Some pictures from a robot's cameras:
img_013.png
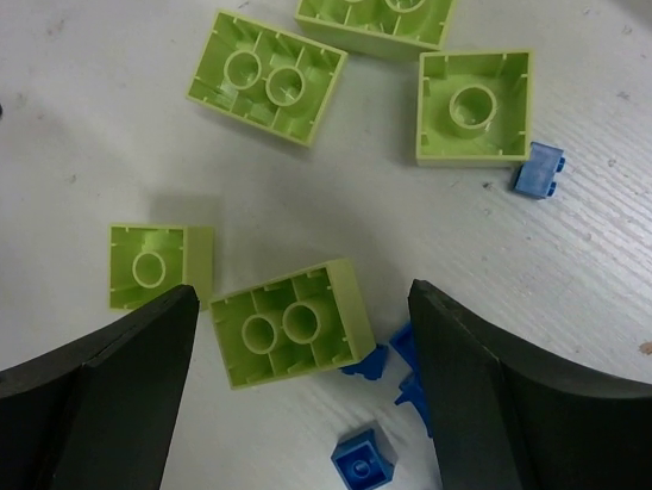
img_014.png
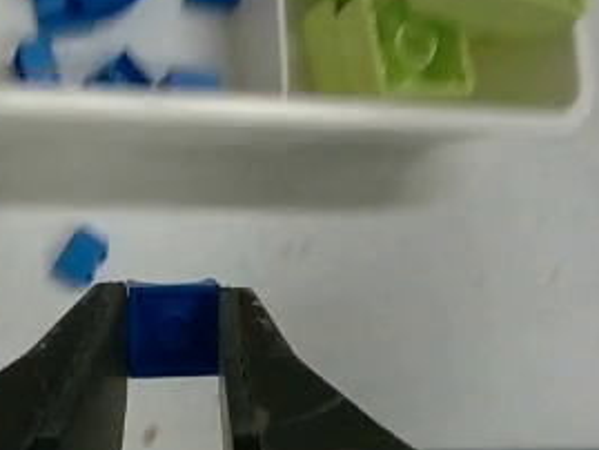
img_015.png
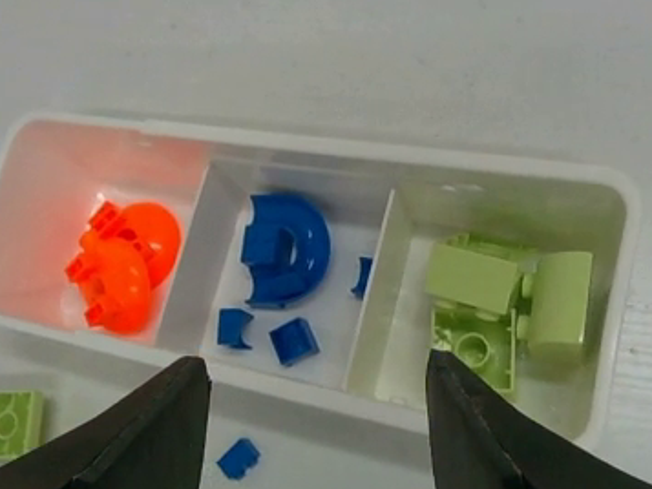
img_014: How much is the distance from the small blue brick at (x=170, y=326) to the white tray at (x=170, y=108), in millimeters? Around 79 mm, point to point.
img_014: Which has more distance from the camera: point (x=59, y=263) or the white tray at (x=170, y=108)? Point (x=59, y=263) is the farther one.
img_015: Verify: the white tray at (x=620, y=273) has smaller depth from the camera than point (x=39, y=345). yes
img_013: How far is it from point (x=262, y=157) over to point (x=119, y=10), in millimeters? About 87 mm.
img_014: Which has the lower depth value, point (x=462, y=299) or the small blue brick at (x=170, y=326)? the small blue brick at (x=170, y=326)
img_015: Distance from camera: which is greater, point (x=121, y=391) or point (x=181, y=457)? Point (x=121, y=391), I'd say.
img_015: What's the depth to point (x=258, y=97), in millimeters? The depth is 372 mm.
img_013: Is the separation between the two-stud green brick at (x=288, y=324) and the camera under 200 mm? yes
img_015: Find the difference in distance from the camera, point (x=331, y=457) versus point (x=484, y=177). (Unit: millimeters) 45 mm.
